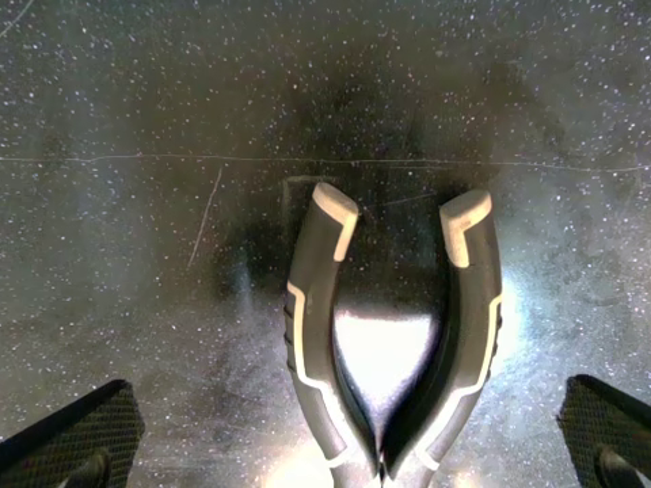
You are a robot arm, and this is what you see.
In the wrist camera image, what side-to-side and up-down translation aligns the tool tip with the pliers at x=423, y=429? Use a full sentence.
The in-plane displacement between the gripper axis and the pliers at x=423, y=429 amounts to 2.2 centimetres to the right and 2.6 centimetres down.

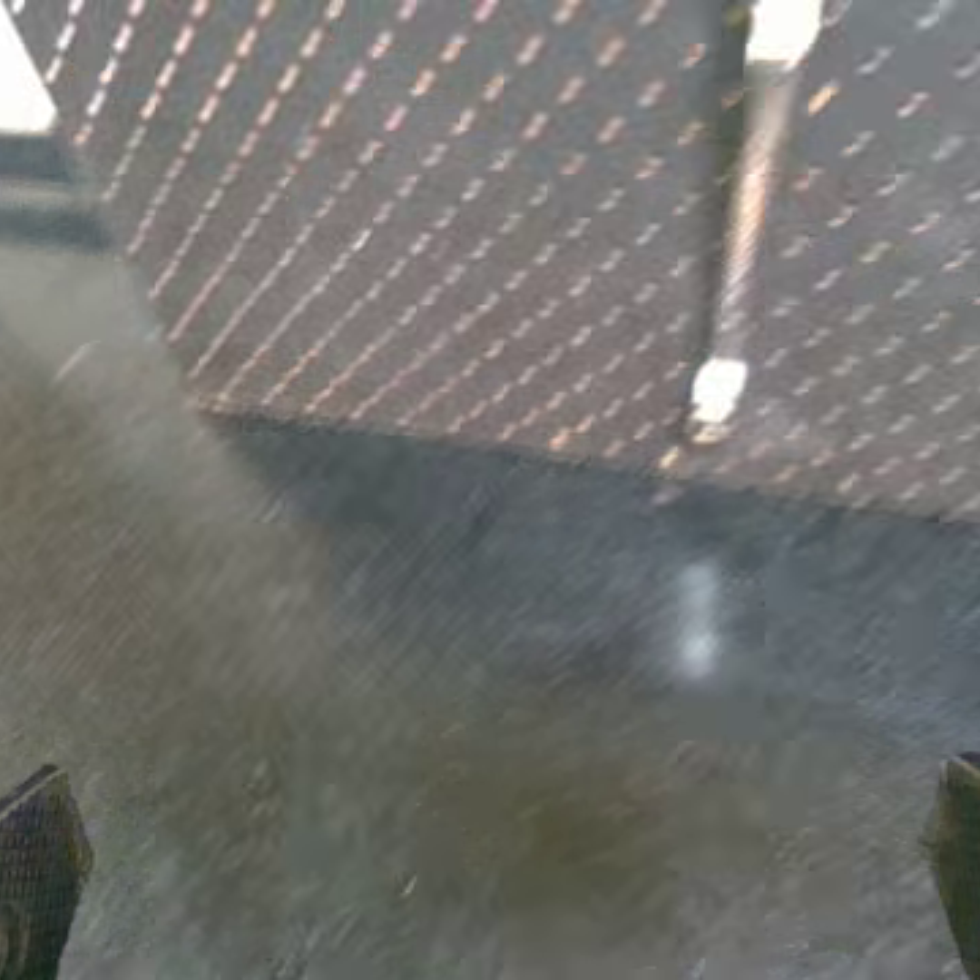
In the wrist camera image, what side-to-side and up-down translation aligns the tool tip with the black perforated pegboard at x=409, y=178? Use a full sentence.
The in-plane displacement between the gripper axis and the black perforated pegboard at x=409, y=178 amounts to 4.6 centimetres to the left and 3.2 centimetres up.

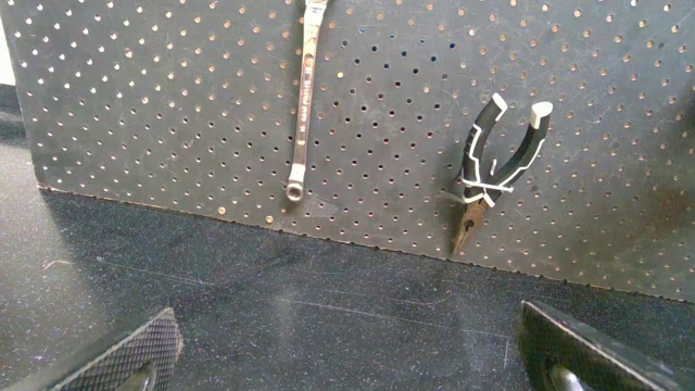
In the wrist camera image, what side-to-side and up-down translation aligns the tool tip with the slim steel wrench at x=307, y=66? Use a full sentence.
The in-plane displacement between the gripper axis and the slim steel wrench at x=307, y=66 amounts to 4.4 centimetres to the left and 3.9 centimetres up.

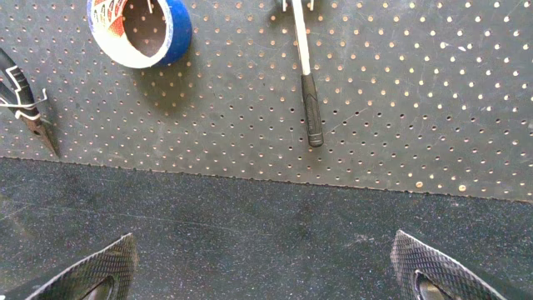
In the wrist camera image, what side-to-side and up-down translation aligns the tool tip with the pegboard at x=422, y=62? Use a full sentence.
The in-plane displacement between the gripper axis and the pegboard at x=422, y=62 amounts to 16.5 centimetres to the right and 2.1 centimetres up.

